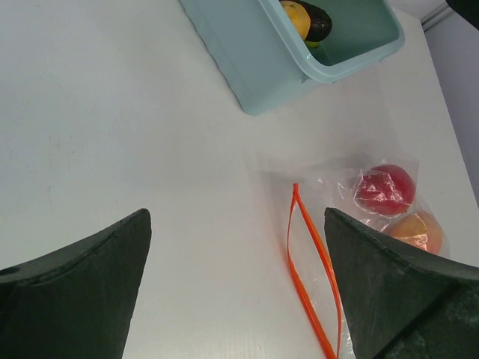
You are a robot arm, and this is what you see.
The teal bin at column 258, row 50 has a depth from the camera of 12.4 in.
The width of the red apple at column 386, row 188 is 3.2 in.
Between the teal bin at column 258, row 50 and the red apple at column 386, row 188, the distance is 10.4 in.
